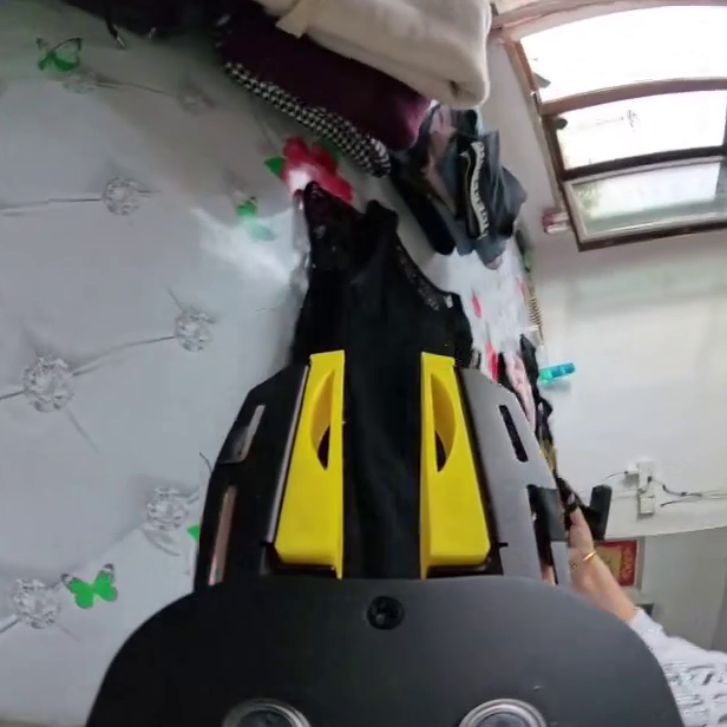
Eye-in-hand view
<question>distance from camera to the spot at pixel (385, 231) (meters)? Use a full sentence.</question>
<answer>From the viewpoint of this photo, the spot at pixel (385, 231) is 0.48 m away.</answer>
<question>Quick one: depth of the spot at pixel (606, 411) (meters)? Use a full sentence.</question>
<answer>The spot at pixel (606, 411) sits 1.72 m from the camera.</answer>
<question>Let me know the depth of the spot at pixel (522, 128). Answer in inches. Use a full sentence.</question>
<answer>Looking through the camera, the spot at pixel (522, 128) is about 54 in away.</answer>
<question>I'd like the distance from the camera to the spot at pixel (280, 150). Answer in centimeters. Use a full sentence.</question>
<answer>The z-distance from the camera to the spot at pixel (280, 150) is 36 cm.</answer>
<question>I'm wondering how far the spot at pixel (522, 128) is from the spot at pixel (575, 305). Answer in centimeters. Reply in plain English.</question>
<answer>Straight-line distance, the spot at pixel (575, 305) to the spot at pixel (522, 128): 126 cm.</answer>
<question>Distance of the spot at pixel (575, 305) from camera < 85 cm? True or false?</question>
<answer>False</answer>
